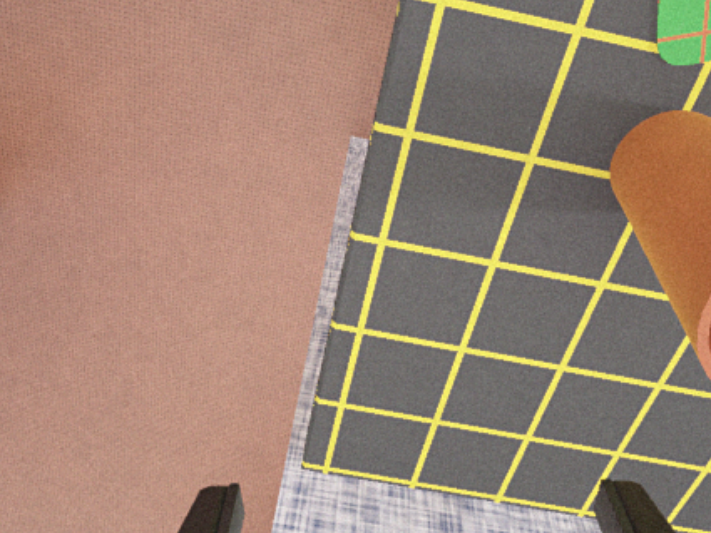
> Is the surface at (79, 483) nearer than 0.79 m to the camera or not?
no
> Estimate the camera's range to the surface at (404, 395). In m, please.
0.322
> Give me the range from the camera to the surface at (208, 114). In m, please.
1.041
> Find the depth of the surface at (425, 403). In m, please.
0.324
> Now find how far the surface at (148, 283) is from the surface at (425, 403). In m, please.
1.041
